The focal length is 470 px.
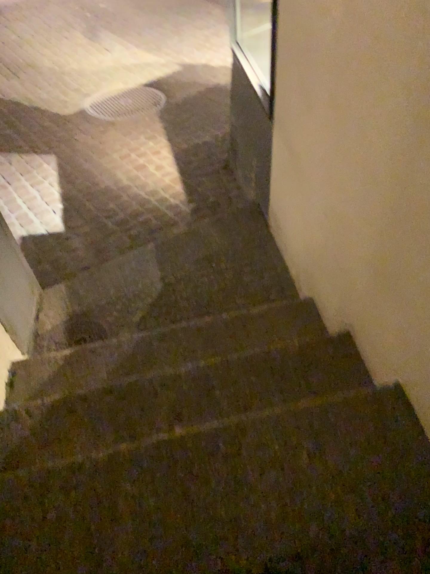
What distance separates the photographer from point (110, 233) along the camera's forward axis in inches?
114

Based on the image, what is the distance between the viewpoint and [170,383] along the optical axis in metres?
1.66

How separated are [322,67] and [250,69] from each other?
134 cm

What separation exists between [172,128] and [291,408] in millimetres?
3073

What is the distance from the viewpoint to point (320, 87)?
1555 millimetres

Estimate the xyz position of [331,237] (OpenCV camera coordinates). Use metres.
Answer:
(0.43, -0.16, 1.72)

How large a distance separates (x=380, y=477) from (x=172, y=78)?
15.0 feet

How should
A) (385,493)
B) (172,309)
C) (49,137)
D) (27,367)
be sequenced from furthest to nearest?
(49,137), (172,309), (27,367), (385,493)

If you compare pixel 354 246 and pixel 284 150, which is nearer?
pixel 354 246

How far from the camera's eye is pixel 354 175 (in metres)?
1.41

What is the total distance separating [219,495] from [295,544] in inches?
8.0

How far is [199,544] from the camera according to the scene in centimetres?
107

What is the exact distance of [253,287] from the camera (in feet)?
7.72

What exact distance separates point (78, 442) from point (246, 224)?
1.67m

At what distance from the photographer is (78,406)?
5.15ft

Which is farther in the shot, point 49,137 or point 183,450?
point 49,137

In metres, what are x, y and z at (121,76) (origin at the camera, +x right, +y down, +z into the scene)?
(-0.96, -2.10, 4.85)

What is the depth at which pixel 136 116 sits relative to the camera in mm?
4145

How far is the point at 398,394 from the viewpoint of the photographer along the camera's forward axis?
4.24 ft

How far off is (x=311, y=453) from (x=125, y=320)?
1.24 meters

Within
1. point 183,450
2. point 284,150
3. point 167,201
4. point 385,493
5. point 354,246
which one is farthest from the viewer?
point 167,201

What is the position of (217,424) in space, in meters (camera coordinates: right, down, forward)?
(0.01, 0.42, 1.39)
